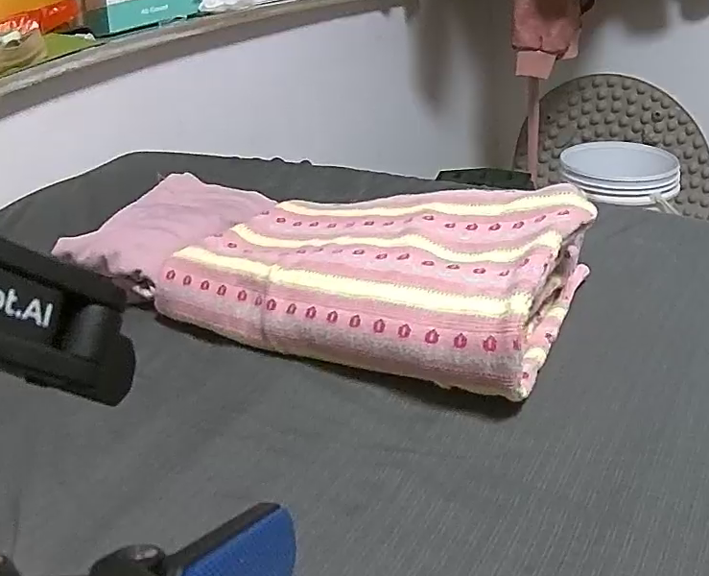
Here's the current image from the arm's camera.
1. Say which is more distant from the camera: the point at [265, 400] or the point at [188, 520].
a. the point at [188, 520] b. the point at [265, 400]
b
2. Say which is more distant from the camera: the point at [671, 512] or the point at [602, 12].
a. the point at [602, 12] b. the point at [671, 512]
a
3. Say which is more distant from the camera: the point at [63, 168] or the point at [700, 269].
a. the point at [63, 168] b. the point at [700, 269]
a
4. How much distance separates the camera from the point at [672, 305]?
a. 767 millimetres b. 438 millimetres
b
